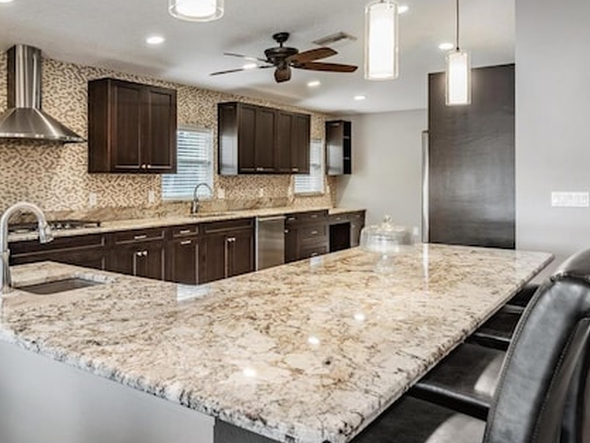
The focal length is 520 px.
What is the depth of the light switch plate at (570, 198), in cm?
344.9
